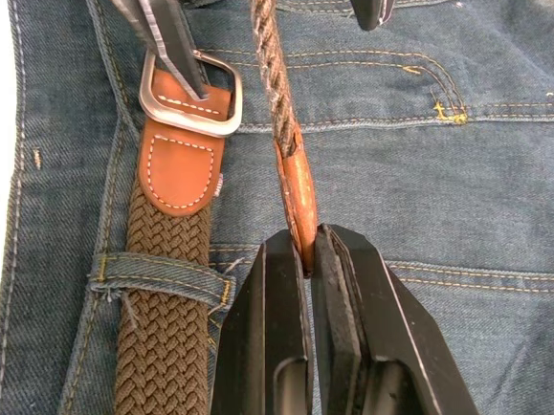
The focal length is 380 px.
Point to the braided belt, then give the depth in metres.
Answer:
(159, 354), 0.119 metres

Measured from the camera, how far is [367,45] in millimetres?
197

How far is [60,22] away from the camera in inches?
6.22

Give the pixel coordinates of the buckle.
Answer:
(193, 98)

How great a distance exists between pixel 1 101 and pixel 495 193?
0.232 metres

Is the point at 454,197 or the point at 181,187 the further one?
the point at 454,197

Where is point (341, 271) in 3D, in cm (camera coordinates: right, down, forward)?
(1.3, 1.3, 7.5)

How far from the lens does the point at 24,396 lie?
4.91 inches

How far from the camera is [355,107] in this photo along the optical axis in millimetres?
185

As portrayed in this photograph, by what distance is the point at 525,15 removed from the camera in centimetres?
23.1

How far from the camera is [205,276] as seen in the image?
0.137m

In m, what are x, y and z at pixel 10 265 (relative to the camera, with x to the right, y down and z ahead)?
(-0.098, 0.021, 0.135)

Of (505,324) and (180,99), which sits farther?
(505,324)

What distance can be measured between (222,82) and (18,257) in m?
0.108

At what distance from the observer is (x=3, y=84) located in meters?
0.154

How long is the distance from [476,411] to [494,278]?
15.4 cm

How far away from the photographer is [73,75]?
15.4 centimetres

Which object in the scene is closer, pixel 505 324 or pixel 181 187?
pixel 181 187

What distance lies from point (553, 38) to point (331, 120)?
16.1 cm
